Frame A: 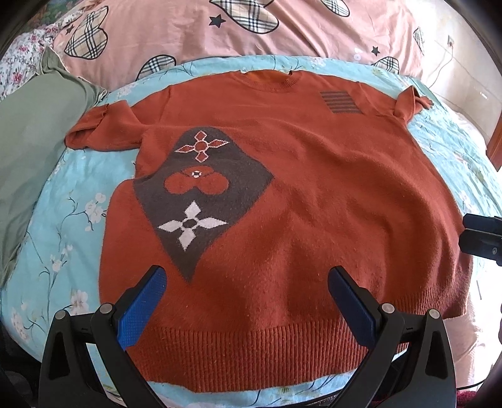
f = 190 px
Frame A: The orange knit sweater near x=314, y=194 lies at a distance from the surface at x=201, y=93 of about 332 mm.
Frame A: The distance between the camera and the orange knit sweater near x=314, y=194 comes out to 219 mm.
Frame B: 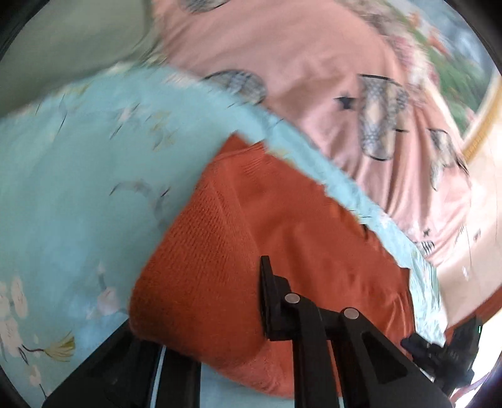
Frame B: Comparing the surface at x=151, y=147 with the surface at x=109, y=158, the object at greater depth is the surface at x=151, y=147.
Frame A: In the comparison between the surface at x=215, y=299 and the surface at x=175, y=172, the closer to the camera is the surface at x=215, y=299.
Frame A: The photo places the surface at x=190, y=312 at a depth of 144 mm.
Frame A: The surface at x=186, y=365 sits 116 mm from the camera.
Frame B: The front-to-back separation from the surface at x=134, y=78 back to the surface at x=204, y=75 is 100 mm.
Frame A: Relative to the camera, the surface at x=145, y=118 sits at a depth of 339 mm.
